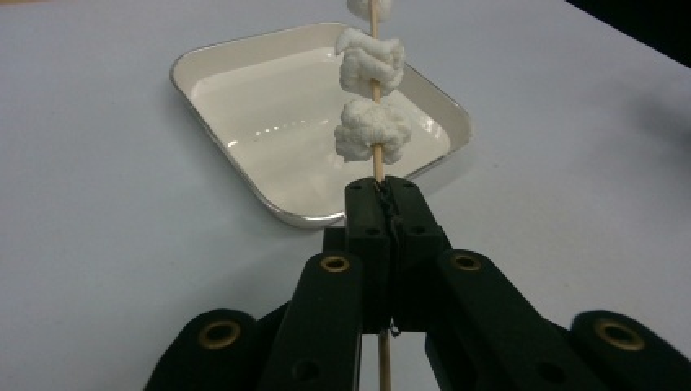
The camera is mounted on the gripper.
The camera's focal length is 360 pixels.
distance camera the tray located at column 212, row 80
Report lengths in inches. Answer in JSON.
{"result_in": 9.3}
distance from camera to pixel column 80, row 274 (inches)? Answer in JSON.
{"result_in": 5.9}
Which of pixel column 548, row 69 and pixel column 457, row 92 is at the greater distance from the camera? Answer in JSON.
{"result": "pixel column 548, row 69"}
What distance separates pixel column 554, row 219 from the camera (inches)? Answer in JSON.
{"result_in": 8.5}
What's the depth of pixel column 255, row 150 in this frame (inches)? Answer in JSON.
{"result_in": 8.1}
